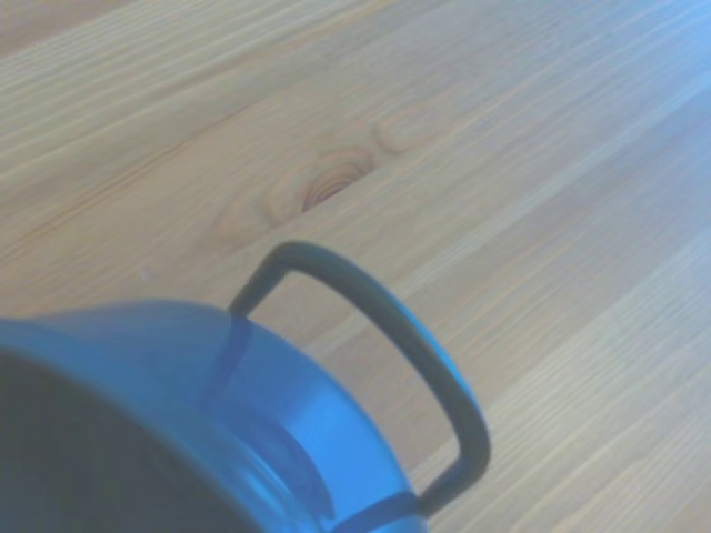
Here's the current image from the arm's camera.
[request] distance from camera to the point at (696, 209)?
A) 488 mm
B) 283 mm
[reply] B)
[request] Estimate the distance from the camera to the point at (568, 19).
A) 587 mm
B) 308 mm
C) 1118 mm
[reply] B)
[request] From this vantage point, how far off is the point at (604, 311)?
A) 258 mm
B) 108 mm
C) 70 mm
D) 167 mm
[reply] A)
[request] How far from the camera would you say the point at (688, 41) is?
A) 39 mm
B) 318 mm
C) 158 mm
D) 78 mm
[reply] B)
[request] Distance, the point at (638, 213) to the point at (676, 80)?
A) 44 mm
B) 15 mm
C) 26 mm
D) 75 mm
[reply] D)
